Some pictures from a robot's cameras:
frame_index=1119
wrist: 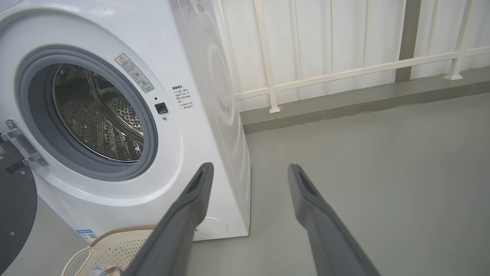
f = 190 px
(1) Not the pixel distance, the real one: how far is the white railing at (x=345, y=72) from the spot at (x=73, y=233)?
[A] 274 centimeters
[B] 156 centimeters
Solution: B
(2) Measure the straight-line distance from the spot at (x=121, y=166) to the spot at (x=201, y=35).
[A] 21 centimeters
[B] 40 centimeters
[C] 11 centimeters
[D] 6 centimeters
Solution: B
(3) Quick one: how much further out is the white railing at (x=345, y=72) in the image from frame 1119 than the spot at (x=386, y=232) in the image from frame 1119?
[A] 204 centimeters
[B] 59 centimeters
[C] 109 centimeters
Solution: B
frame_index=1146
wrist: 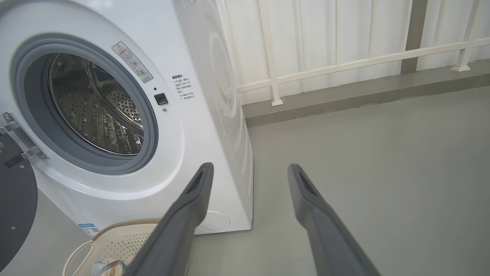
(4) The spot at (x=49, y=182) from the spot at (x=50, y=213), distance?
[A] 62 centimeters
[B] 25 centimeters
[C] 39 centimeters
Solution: A
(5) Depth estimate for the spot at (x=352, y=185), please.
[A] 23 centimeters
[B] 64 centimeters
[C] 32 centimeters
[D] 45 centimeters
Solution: B
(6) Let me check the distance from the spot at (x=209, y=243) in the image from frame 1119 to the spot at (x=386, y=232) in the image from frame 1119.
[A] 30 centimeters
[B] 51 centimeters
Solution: B
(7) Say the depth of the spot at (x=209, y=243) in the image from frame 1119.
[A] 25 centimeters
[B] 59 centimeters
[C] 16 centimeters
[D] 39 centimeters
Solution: B
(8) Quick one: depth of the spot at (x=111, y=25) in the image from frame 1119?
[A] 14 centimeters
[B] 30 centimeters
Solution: B
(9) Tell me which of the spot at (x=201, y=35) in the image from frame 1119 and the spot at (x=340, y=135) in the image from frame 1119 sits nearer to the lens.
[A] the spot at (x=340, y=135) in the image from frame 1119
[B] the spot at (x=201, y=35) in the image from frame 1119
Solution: B
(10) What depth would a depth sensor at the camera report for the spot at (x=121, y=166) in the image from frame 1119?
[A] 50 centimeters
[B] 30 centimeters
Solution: A
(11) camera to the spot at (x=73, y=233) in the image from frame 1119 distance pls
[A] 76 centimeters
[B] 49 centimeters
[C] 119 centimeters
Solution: A
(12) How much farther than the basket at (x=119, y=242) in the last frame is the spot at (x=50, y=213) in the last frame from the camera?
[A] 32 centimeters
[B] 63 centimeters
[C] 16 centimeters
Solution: A
